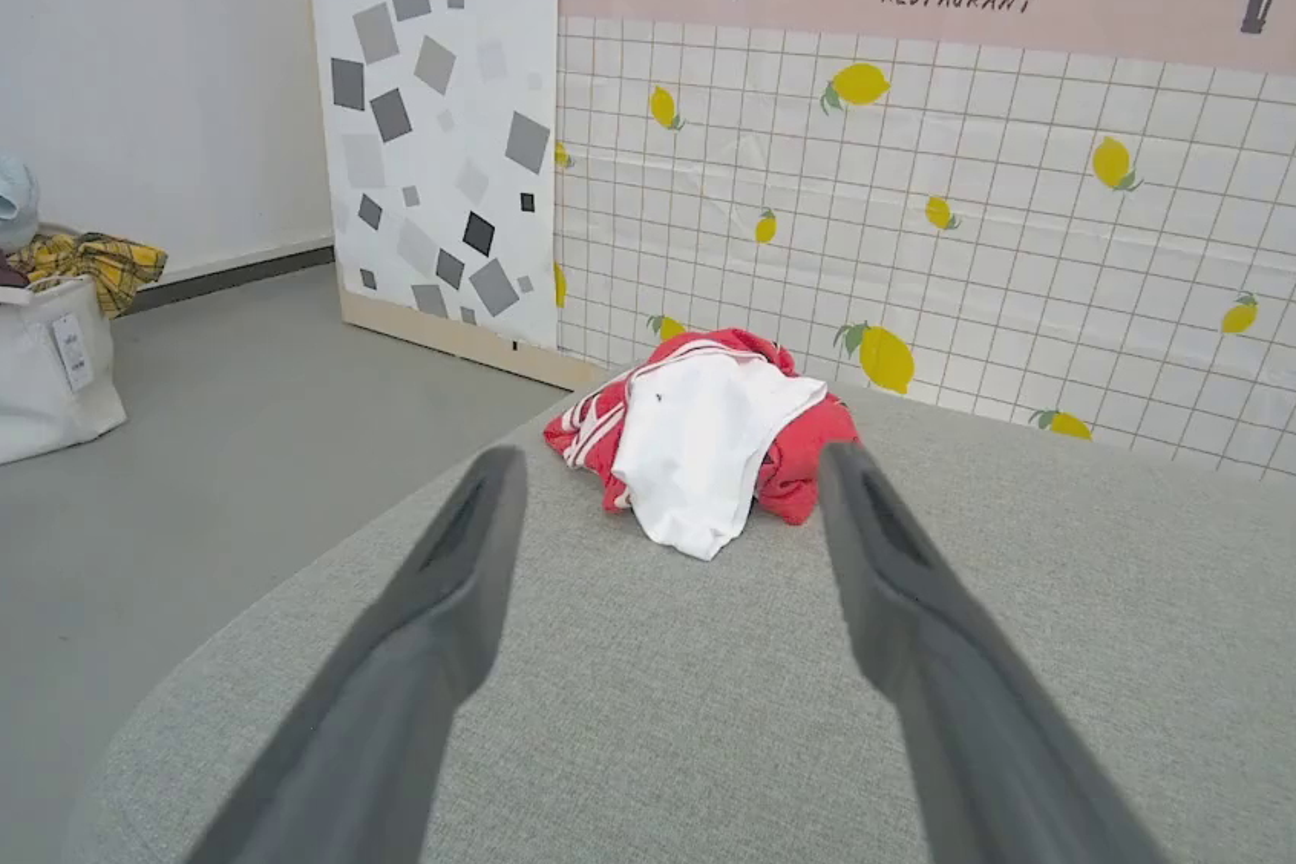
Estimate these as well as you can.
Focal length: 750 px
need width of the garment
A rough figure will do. I'd estimate 78 millimeters.
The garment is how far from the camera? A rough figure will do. It's roughly 394 millimeters from the lens.
